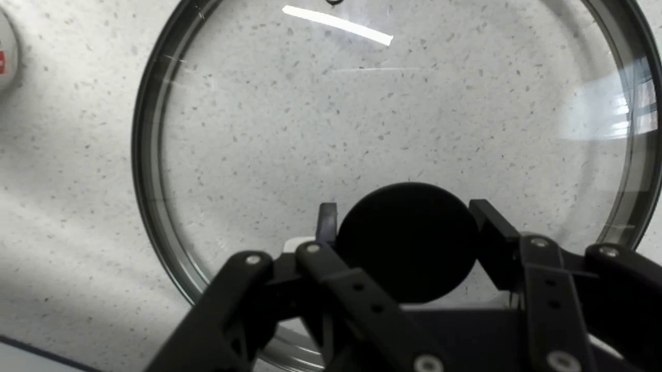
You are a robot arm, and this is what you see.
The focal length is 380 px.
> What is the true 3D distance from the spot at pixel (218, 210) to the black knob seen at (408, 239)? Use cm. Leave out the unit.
13.1
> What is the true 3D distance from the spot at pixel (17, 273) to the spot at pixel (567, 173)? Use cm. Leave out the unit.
35.7
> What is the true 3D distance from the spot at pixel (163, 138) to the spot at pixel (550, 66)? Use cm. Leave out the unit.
21.8
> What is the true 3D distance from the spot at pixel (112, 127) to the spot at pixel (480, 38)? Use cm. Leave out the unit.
20.4
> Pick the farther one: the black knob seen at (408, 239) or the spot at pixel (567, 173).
spot at pixel (567, 173)
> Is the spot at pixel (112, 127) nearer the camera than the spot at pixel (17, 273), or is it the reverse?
spot at pixel (112, 127)
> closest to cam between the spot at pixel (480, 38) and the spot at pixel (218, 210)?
spot at pixel (480, 38)
